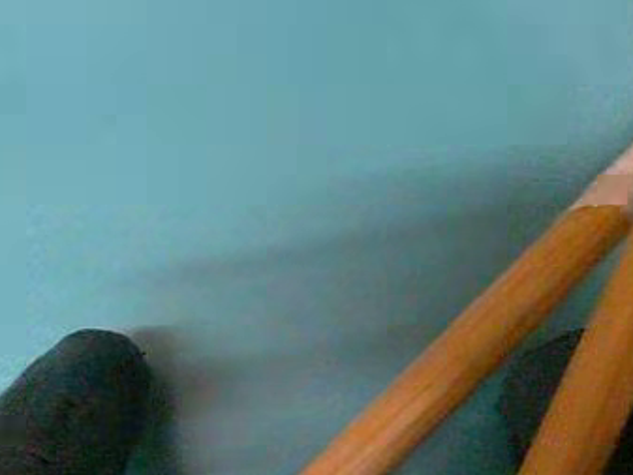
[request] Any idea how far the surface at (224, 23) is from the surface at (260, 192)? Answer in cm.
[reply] about 2.9 cm
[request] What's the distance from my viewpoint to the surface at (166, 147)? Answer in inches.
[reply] about 4.5 in
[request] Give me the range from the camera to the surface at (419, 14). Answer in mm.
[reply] about 121 mm
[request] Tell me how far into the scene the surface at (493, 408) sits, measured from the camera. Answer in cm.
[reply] about 10.2 cm
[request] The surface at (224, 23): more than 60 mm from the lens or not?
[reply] yep
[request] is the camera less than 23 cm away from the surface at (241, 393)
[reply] yep
